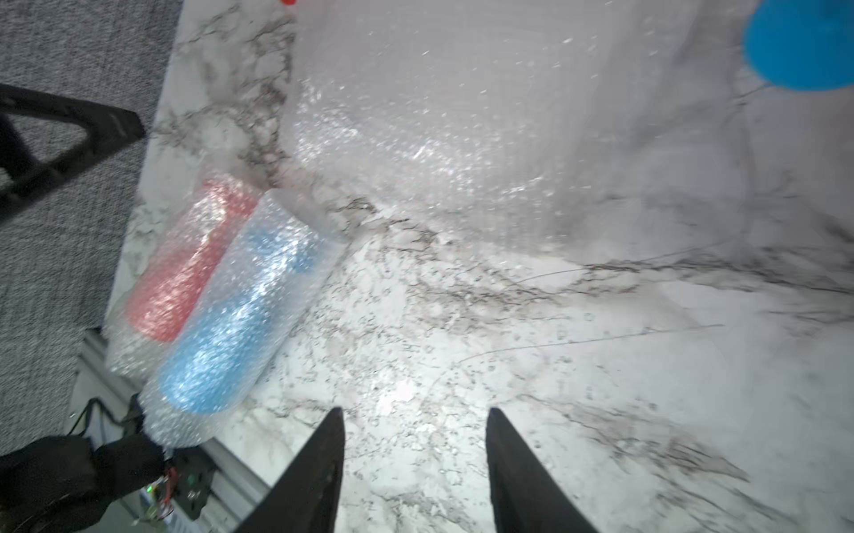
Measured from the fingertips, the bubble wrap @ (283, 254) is 0.223 meters away.
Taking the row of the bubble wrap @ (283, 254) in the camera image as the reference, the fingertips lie below it.
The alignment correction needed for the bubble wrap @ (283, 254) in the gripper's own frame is 0.124 meters to the left and 0.030 meters down.
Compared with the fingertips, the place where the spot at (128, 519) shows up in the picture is lower.
